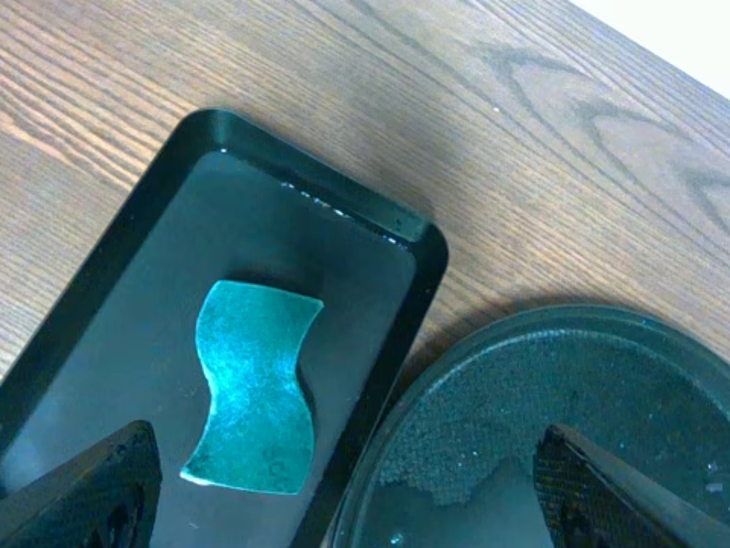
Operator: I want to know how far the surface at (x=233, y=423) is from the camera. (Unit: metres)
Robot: 0.274 m
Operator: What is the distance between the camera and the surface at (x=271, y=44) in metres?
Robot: 0.366 m
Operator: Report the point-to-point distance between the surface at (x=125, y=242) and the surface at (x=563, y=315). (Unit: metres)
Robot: 0.296 m
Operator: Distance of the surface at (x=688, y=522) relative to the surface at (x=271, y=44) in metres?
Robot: 0.382 m
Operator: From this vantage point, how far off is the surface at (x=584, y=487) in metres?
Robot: 0.080 m
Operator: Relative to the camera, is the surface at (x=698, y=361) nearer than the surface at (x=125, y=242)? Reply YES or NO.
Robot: NO
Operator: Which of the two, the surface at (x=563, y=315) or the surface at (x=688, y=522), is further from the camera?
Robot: the surface at (x=563, y=315)
